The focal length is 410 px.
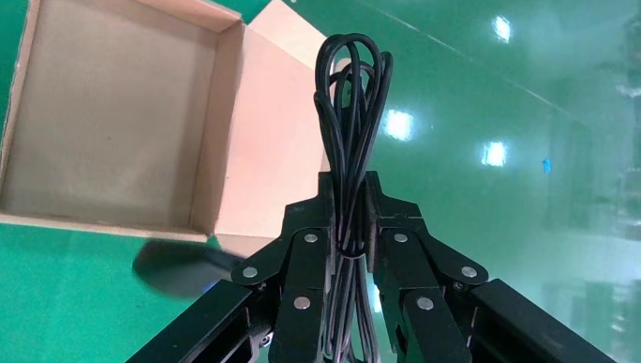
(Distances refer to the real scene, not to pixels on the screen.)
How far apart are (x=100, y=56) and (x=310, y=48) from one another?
9.19 inches

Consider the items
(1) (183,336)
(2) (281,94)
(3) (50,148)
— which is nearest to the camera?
(1) (183,336)

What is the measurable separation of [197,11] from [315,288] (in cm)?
39.0

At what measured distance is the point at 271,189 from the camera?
485mm

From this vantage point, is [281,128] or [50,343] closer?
[50,343]

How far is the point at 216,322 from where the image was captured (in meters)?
0.086

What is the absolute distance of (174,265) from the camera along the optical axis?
0.426m

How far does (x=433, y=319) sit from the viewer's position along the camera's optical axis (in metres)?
0.083

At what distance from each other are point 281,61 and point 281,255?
1.365 ft

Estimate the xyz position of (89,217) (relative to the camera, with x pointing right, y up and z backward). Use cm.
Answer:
(-21.1, -3.3, -37.4)

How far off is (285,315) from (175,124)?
0.374 meters

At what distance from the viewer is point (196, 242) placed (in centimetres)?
43.9

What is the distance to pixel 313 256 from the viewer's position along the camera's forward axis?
0.107 metres

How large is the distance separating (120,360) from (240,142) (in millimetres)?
251

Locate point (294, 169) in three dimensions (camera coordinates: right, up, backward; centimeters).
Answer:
(-3.1, 1.5, -50.5)

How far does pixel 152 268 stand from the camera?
0.412 metres

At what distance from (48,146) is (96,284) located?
0.133 m

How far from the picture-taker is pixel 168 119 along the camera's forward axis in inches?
16.36

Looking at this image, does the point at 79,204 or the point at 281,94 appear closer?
the point at 79,204

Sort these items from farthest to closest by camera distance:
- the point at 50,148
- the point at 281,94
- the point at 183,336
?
the point at 281,94
the point at 50,148
the point at 183,336

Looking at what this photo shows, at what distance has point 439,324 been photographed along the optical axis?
0.269 ft

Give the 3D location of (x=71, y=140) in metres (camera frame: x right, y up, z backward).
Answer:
(-0.222, 0.037, -0.365)
